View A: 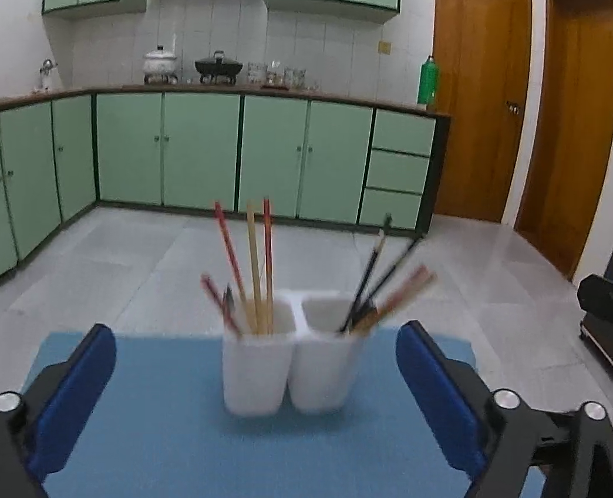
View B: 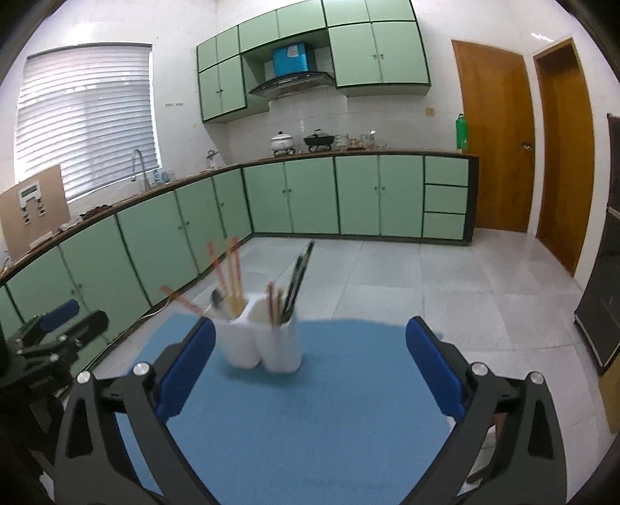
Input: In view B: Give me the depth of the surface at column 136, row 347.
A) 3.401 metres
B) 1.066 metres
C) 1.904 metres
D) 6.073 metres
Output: B) 1.066 metres
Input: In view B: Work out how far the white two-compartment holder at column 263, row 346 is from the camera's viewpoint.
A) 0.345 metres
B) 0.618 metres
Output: A) 0.345 metres
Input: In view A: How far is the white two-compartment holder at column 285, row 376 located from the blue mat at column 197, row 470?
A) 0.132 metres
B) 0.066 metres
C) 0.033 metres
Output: A) 0.132 metres
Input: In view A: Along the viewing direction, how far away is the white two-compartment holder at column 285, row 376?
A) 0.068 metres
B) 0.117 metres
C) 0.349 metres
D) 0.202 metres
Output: C) 0.349 metres
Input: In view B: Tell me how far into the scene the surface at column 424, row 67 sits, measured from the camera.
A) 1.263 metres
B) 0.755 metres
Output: A) 1.263 metres
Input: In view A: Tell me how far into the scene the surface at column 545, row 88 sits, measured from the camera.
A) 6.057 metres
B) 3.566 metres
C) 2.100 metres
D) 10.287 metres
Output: C) 2.100 metres
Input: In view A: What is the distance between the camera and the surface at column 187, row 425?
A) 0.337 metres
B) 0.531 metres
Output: A) 0.337 metres
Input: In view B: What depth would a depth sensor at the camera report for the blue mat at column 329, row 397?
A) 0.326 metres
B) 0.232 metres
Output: A) 0.326 metres
